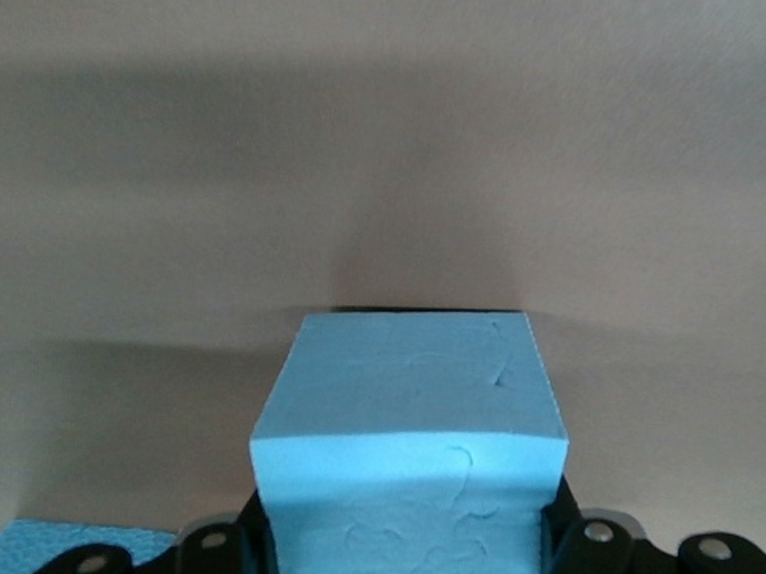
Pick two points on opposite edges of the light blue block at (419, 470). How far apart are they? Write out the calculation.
Actual span ~ 5.9 cm
Endpoints: (255, 470), (562, 470)
Span in the image = 562 - 255 = 307 px
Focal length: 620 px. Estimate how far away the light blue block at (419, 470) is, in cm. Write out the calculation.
Distance = focal length * actual span / span in the image = 620 * 5.9 / 307 = 11.9 cm
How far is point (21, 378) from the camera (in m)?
0.191
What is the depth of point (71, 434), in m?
0.198
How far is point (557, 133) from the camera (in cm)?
15.6
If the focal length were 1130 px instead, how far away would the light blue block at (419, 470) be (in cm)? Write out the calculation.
Distance = focal length * actual span / span in the image = 1130 * 5.9 / 307 = 21.7 cm
